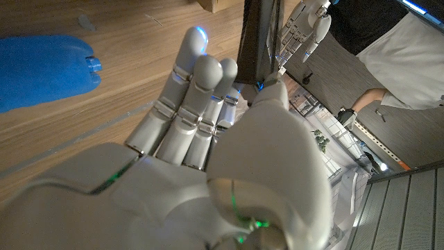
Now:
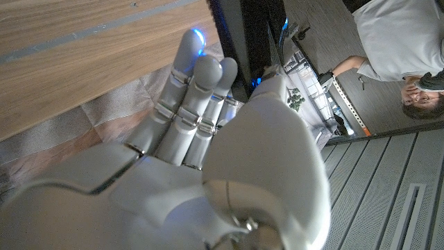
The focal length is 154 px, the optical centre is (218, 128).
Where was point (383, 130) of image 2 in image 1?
[424, 162]
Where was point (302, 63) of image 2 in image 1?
[317, 105]
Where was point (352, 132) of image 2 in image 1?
[385, 167]
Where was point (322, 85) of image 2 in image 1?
[344, 123]
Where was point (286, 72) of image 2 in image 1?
[303, 116]
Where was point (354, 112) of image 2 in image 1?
[381, 146]
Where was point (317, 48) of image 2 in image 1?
[324, 89]
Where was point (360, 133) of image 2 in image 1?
[397, 168]
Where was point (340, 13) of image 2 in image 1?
[339, 58]
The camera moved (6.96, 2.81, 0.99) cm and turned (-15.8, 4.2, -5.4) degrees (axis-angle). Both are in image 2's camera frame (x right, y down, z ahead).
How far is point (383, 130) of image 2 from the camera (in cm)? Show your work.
Match in image 1: (424, 162)
Lens distortion: small
Without the rotation = (424, 162) rotated by (15.8, -4.2, 5.4) degrees = (387, 134)
Shift in x = 387 - 383 = 4 px, too small to triangulate
Depth ≈ 182.5 cm
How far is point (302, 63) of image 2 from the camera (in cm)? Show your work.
Match in image 1: (317, 105)
Lens distortion: small, but non-square pixels can throw off triangulation
Depth ≈ 105.6 cm
